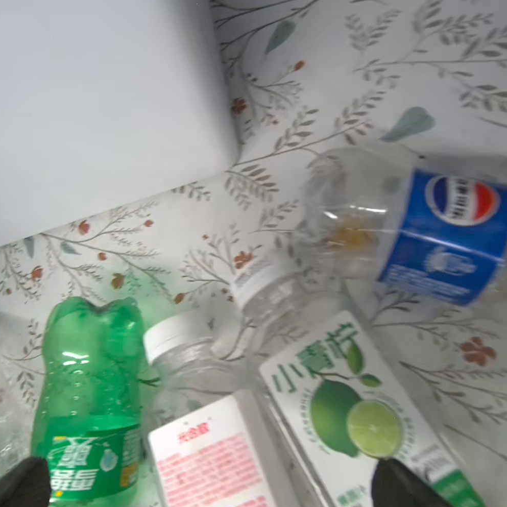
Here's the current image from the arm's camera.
1. If the white cap at x=183, y=330 stays put and the green bottle at x=88, y=417 is nudged sideways toward it, is the green bottle at x=88, y=417 nudged left or right?
Right.
2. Which would a vertical shutter slit moving right-to-left across the frame expose last, the white lid at x=268, y=268 or the white cap at x=183, y=330?
The white cap.
3. Would moving the green bottle at x=88, y=417 a bit to the left, as the camera sees it, bring it sideways closer to the white lid at x=268, y=268?
No.
